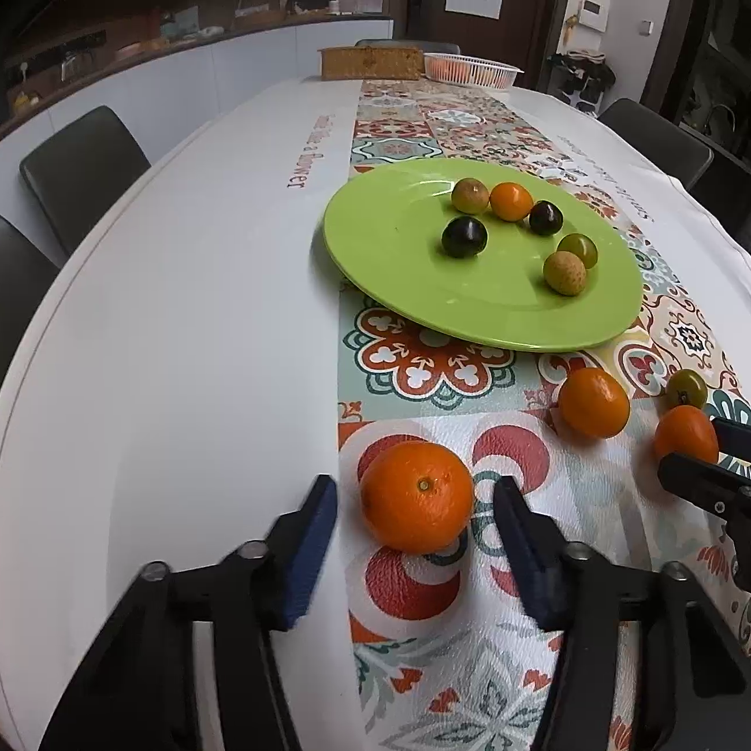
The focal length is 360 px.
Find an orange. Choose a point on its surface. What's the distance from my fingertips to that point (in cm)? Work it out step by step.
Where the fingertips would meet: pixel (414, 485), depth ≈ 13.1 cm
Orange: pixel (416, 504), depth ≈ 10.3 cm
Forward = object depth - fingertip depth = 10.3 - 13.1 = -2.8 cm
Right of the fingertips ≈ 0.1 cm
Down from the fingertips ≈ -0.1 cm
Distance = √(forward² + right² + down²) = √((-2.8)² + 0.1² + (-0.1)²) = 2.8 cm
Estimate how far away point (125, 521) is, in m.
0.113
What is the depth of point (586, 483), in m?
0.143
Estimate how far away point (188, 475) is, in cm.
13.0
